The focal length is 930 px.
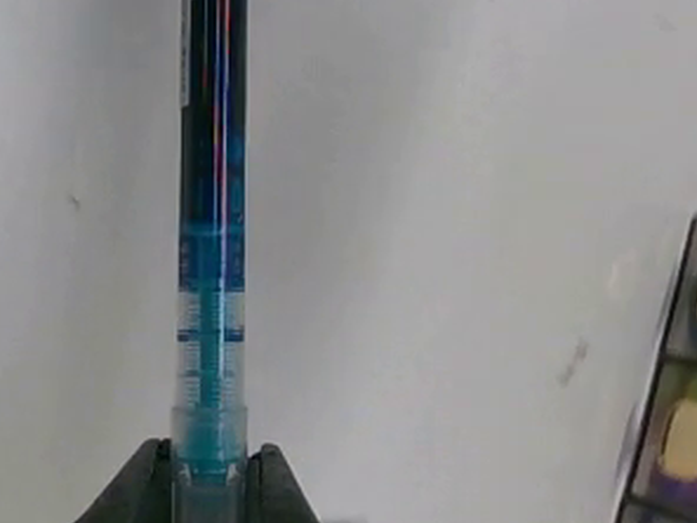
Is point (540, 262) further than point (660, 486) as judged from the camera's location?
No

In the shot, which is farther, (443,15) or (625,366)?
(625,366)

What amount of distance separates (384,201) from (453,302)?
2.40 inches

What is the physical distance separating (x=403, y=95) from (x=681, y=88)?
0.191 metres

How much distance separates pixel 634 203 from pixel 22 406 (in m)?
0.329

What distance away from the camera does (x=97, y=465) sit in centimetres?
31.4

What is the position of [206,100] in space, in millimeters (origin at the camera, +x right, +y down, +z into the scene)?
(-20, -22, 131)

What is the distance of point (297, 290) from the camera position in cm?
36.2

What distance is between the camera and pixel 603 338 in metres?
0.488

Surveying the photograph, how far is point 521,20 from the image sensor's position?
42.6cm

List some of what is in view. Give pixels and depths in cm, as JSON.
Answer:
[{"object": "pen", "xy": [213, 140], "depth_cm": 13.0}]

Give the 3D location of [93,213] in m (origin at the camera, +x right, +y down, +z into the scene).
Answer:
(-0.086, -0.016, 0.306)

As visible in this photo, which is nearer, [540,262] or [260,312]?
[260,312]

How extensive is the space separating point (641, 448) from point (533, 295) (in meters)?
0.132

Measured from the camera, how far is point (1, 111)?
0.284 meters

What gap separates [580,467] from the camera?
48.7 centimetres

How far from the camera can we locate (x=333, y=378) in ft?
1.237

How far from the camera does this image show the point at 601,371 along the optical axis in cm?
49.0
